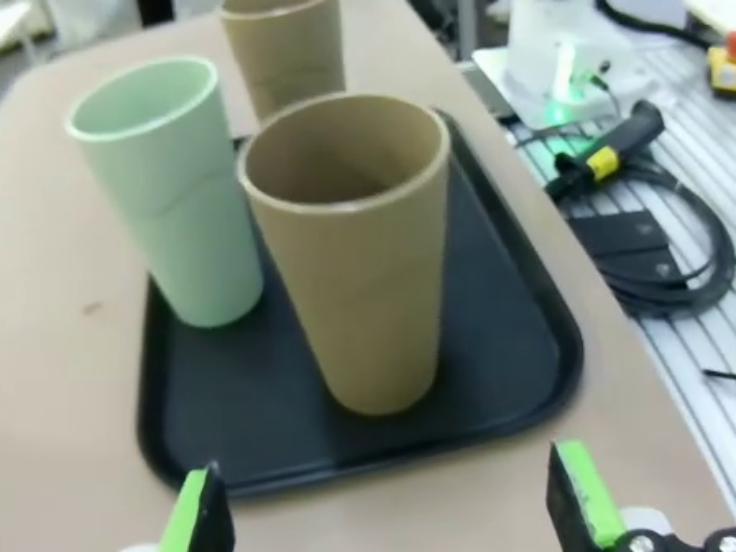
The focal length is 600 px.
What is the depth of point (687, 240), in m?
0.581
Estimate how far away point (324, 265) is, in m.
0.228
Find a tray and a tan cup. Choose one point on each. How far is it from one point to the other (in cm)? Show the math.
Tray: pixel (234, 396), depth ≈ 34.6 cm
Tan cup: pixel (344, 174), depth ≈ 28.9 cm
Difference across the image ≈ 14.0 cm
Depth difference = 34.6 - 28.9 = 5.7 cm
Distance = √(difference across the image² + depth difference²) = √(14.0² + 5.7²) = 15.1 cm
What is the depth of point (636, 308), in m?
0.515
